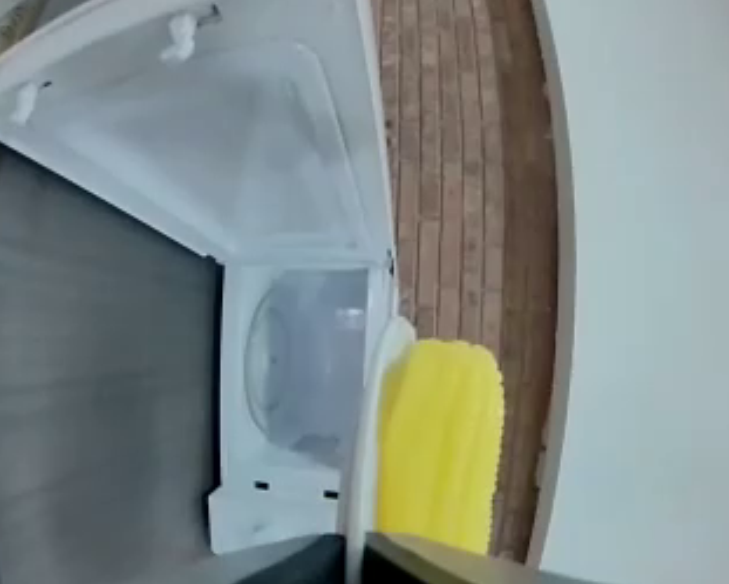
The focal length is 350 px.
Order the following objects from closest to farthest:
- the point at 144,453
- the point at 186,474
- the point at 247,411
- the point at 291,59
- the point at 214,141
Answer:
the point at 291,59, the point at 214,141, the point at 144,453, the point at 186,474, the point at 247,411

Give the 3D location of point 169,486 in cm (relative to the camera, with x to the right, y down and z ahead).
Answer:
(-24.1, 23.0, 35.3)

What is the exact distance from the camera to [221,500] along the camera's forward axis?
1.350ft

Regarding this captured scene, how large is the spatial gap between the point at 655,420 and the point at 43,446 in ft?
3.701

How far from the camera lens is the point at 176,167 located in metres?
0.250

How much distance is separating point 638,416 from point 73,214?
1.092 meters

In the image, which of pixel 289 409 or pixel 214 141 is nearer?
pixel 214 141

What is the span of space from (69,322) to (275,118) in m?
0.235

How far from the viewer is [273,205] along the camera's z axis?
12.88 inches

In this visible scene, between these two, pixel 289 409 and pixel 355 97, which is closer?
pixel 355 97

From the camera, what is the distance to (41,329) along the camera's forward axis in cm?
22.0

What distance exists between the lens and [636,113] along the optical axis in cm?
81.9

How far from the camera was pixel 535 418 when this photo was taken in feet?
2.825

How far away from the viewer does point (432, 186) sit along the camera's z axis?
98.1 centimetres

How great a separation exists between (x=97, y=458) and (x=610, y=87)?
4.290 feet

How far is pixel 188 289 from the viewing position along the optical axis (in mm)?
426

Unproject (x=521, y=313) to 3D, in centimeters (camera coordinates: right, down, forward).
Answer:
(41.9, 4.6, 90.8)
